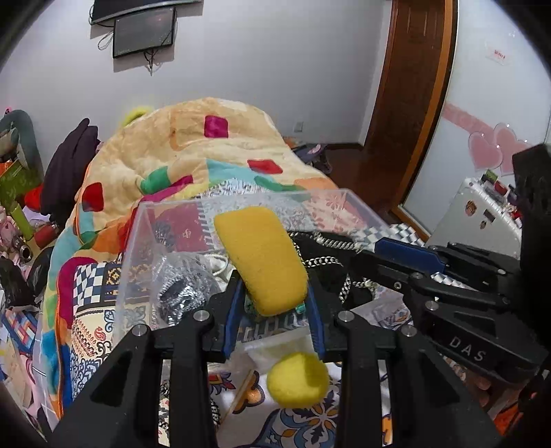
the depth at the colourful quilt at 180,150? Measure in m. 0.565
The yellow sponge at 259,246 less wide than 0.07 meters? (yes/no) yes
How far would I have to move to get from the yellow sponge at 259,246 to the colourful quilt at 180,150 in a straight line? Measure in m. 0.577
